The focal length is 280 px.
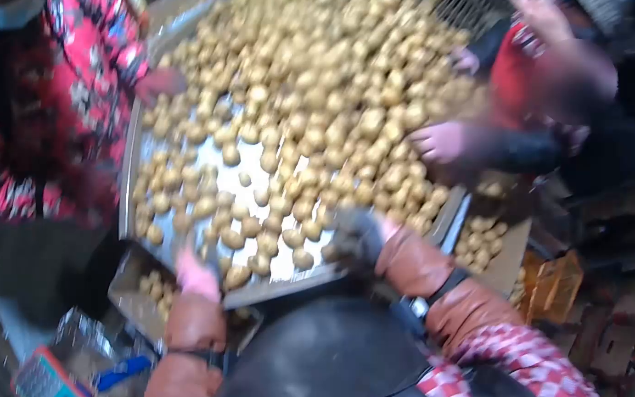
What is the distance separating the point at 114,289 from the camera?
2.097 ft

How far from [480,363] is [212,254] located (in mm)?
475

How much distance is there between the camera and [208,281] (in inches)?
18.11

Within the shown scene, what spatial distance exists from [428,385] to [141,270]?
35.08 inches

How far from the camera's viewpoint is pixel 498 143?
53.3 centimetres

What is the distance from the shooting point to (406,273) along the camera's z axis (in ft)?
1.323

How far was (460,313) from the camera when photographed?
34.2cm

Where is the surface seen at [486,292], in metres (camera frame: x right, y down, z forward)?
(0.251, 0.139, 0.348)

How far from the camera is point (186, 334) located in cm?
38.0

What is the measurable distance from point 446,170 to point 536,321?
71.8 cm

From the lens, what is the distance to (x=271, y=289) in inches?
22.27

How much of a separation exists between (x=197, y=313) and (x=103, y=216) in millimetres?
524

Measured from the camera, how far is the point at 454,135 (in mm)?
576

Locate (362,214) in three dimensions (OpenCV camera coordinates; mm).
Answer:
(77, 27, 475)

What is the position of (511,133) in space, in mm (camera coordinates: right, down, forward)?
(434, -154, 516)

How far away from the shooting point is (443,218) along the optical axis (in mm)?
646
